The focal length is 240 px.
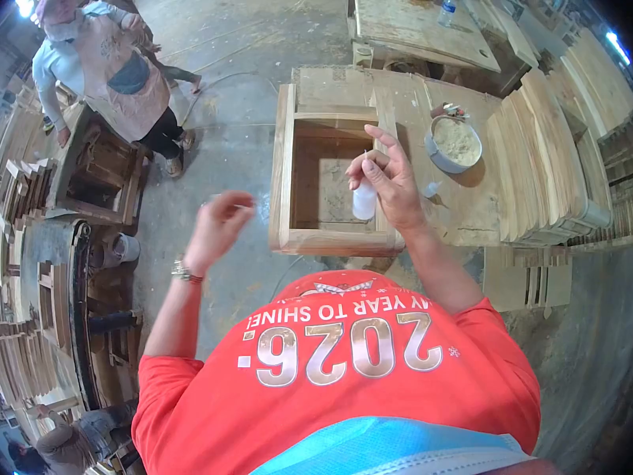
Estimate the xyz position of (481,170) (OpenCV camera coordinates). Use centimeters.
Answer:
(57.3, -23.0, 67.6)

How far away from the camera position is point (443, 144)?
0.640 metres

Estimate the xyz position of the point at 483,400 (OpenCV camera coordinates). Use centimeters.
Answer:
(15.6, 14.6, 14.4)

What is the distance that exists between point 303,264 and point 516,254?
4.355 feet

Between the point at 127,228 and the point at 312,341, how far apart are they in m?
1.799

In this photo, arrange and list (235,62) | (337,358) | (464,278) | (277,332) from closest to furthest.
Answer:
1. (337,358)
2. (277,332)
3. (464,278)
4. (235,62)

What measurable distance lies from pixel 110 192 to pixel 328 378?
1730 millimetres

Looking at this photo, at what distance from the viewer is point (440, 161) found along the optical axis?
630mm

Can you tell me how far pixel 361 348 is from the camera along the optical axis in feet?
0.743

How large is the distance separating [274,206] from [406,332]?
0.392m

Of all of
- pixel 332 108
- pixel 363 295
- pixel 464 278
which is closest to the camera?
pixel 363 295

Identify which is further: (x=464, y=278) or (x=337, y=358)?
(x=464, y=278)

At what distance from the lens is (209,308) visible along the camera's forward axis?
135.2 centimetres

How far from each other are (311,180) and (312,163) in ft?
0.175

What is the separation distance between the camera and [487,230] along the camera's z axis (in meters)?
0.653

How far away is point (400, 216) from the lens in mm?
305

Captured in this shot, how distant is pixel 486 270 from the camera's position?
1245 mm

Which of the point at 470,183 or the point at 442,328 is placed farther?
the point at 470,183

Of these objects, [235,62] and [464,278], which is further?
[235,62]

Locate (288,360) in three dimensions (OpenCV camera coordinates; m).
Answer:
(-0.026, 0.123, 0.221)

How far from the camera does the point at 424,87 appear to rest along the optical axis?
28.25 inches

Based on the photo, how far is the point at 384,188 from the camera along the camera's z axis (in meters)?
0.296

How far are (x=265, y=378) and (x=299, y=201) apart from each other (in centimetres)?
51.8
